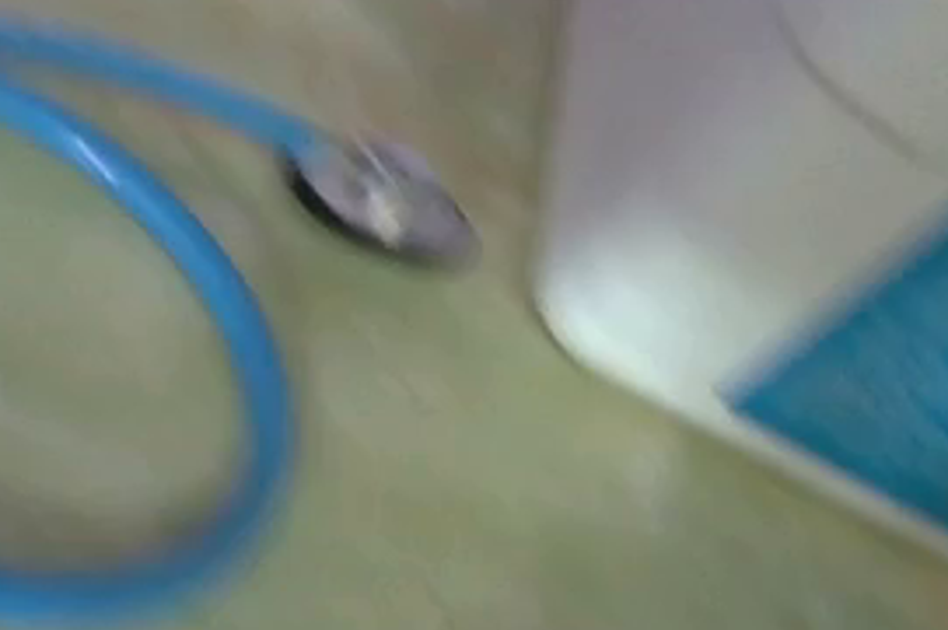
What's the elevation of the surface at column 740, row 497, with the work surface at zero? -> 0.0 cm.
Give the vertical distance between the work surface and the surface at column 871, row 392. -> 4.6 cm.
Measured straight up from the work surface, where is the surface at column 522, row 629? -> 0.0 cm.
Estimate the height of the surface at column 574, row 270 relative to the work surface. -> 2.1 cm.
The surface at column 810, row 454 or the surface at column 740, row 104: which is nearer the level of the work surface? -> The surface at column 810, row 454.
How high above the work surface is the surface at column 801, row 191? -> 8.1 cm.
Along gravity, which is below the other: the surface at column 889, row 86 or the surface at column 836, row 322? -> The surface at column 836, row 322.
